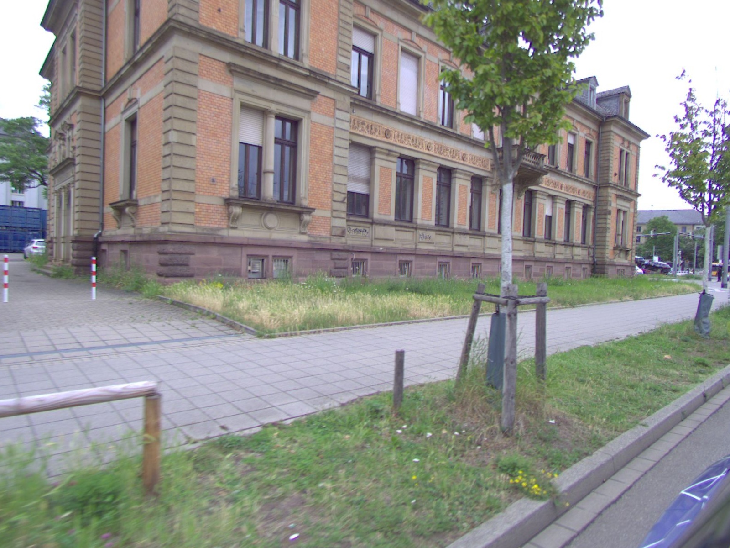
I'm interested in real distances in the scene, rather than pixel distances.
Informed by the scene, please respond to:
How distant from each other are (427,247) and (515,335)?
11080 millimetres

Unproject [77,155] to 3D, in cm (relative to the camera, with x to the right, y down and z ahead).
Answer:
(-1041, -413, 1562)

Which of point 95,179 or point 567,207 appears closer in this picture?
point 95,179

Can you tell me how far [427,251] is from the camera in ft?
63.4

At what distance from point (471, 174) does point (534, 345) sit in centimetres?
1510

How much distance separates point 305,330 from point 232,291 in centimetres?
389

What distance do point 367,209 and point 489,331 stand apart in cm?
957

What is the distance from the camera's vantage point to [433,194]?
19661mm

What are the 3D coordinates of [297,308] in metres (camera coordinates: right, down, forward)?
(-1.22, 0.59, 8.04)

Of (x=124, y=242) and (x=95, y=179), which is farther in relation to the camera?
(x=95, y=179)

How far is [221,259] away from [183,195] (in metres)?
1.90

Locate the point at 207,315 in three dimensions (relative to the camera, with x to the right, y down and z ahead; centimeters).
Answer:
(-300, 76, 842)

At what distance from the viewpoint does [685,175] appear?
31.0 feet

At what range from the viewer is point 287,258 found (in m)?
13.6

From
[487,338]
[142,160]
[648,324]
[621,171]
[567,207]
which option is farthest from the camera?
[621,171]

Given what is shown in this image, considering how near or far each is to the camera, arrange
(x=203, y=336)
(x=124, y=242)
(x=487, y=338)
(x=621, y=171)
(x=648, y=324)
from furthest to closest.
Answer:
(x=621, y=171) → (x=124, y=242) → (x=648, y=324) → (x=487, y=338) → (x=203, y=336)

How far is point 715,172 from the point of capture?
30.2 ft

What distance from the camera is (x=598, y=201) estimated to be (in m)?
32.0

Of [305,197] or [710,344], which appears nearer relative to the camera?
[710,344]

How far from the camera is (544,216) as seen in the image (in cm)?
2688

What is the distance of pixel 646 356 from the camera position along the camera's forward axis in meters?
7.29

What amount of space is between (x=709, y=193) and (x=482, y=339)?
590 centimetres

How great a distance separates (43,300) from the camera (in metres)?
9.22
